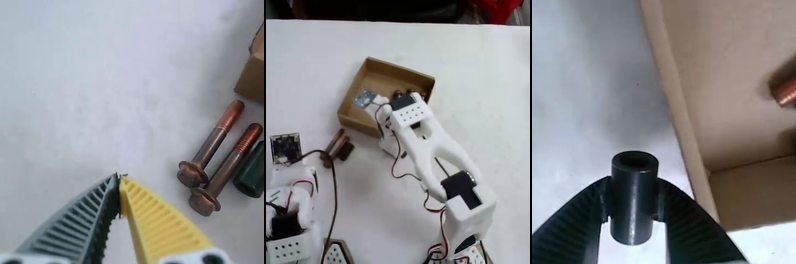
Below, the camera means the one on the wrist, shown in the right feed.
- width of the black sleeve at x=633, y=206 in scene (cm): 2.6
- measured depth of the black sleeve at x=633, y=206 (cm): 11.6
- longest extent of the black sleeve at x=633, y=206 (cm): 4.1
